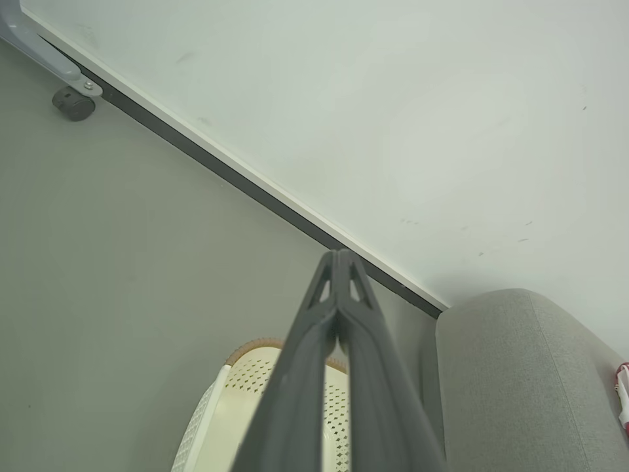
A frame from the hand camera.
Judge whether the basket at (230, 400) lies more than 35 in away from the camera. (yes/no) no
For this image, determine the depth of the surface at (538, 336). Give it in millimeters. 526 mm
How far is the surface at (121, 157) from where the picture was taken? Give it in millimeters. 622 mm
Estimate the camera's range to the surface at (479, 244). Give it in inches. 28.1 in
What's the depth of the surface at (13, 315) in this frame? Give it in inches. 15.6 in
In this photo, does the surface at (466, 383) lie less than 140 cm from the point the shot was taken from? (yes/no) yes
